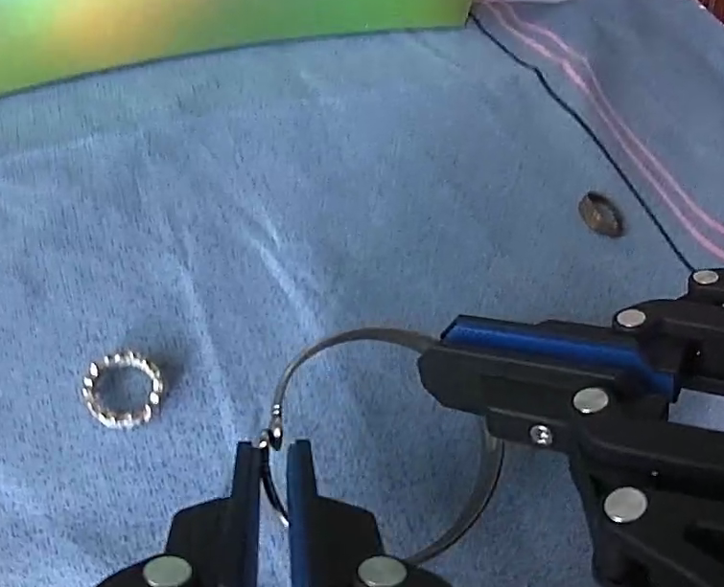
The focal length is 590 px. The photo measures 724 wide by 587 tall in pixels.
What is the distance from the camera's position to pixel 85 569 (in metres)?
0.120

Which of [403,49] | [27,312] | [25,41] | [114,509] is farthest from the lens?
[403,49]

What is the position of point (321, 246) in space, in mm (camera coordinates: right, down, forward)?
(-13, -15, 192)

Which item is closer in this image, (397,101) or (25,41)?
(25,41)

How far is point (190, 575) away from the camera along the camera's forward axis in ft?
0.246

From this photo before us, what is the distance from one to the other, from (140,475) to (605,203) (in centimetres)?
20.4

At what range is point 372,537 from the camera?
9.1 cm

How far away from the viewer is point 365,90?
0.247 meters

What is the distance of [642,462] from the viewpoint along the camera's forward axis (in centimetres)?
9.0

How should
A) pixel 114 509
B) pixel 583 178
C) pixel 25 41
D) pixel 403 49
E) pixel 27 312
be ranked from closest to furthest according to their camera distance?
pixel 114 509, pixel 27 312, pixel 25 41, pixel 583 178, pixel 403 49

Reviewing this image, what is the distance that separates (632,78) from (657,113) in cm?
3.0

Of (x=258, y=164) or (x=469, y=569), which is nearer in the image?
(x=469, y=569)

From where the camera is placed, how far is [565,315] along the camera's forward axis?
19.6 centimetres

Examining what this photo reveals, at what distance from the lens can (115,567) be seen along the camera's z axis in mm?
122

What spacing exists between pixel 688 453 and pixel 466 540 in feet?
0.249

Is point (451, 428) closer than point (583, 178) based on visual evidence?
Yes

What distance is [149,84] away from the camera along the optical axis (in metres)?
0.226

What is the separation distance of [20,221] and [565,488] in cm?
19.4

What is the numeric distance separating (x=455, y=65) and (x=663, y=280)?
140 millimetres

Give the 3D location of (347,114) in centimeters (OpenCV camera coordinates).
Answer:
(-0.5, -7.3, 23.4)

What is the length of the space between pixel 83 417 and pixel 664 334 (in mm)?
148

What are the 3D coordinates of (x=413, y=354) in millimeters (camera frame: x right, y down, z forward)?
(16, 18, 175)

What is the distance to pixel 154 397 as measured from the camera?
0.481 ft
